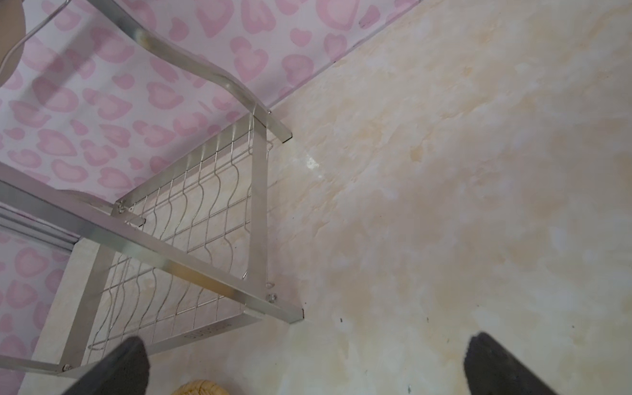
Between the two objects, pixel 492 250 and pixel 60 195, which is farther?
pixel 492 250

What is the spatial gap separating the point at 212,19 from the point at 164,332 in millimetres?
459

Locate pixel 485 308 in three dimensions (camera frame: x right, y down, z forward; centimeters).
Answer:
(13.6, 8.2, 27.3)

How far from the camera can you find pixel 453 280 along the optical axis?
294mm

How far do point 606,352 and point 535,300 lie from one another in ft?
0.149

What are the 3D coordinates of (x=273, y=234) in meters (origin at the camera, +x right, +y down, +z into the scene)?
(-0.059, 0.045, 0.443)

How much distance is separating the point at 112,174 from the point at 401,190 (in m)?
0.675

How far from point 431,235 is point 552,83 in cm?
18.4

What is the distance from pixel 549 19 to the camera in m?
0.349

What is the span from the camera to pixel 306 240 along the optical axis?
40.7 centimetres

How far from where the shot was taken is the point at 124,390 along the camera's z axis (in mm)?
85

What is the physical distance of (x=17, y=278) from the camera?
0.770 meters

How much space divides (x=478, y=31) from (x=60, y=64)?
2.153 ft

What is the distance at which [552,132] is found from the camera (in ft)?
0.981

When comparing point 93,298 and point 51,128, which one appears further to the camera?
point 51,128

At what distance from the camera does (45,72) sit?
52.7 cm

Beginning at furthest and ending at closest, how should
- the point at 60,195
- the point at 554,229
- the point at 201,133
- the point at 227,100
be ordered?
the point at 201,133 > the point at 227,100 > the point at 554,229 > the point at 60,195

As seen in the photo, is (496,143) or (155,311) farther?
(155,311)

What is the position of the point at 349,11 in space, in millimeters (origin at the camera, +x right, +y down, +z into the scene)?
(54, -286, 509)

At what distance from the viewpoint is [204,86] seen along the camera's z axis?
22.96 inches

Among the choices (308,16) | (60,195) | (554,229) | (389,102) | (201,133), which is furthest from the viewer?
(201,133)

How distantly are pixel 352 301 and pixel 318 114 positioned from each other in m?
0.277

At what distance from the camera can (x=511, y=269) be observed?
0.274m
